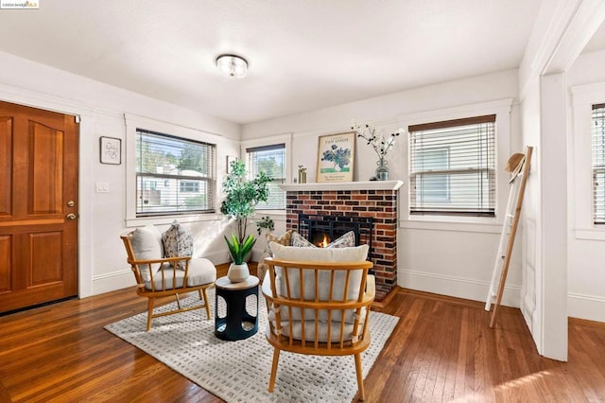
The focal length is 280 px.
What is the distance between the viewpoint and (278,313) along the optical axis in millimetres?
1566

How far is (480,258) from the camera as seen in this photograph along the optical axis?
310 centimetres

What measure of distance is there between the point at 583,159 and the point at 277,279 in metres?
3.09

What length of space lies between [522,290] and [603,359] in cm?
87

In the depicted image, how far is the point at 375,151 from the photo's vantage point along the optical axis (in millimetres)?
3744

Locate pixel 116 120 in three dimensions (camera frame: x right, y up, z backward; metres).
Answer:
(-2.33, 1.01, -3.48)

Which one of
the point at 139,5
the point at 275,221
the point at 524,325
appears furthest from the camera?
the point at 275,221

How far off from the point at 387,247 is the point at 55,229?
375cm

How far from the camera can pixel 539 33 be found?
81.0 inches

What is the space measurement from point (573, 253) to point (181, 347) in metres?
3.63

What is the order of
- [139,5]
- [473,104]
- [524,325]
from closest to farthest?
[139,5]
[524,325]
[473,104]

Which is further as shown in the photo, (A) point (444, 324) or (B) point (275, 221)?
(B) point (275, 221)

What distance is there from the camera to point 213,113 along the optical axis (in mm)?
4551

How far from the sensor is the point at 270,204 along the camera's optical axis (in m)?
4.93

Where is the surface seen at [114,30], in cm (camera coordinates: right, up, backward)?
(-155, 141, -229)

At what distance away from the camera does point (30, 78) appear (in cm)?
282

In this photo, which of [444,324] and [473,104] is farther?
[473,104]

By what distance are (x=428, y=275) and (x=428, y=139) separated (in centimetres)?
168

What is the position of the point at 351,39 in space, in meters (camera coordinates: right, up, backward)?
(0.42, 1.41, -2.40)

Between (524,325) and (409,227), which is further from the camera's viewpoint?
(409,227)

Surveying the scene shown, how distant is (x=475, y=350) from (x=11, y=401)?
2.99 metres

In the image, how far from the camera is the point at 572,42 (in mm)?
1682

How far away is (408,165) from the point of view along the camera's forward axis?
3.52 metres
